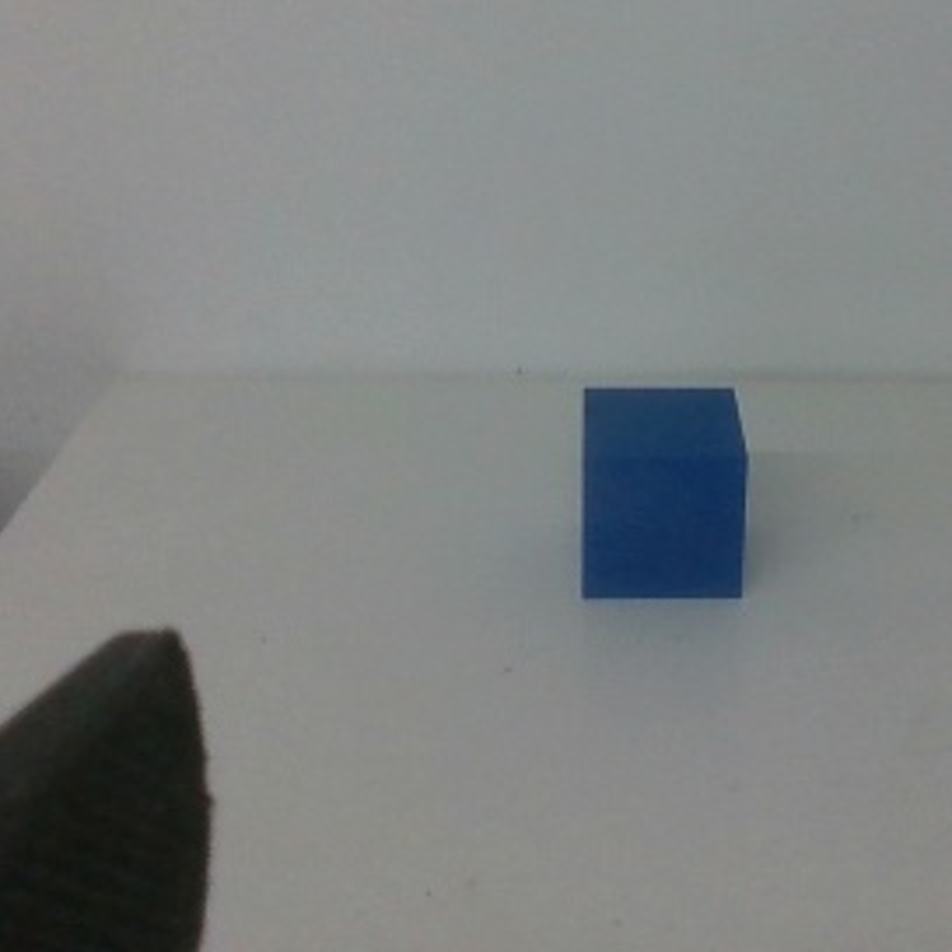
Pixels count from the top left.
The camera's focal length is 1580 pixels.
**Would a ruler show the blue cube near column 663, row 432 as wider than 24 millimetres? Reply YES or NO.**
YES

**How big is the blue cube near column 663, row 432 along its longest side in millimetres?**
68

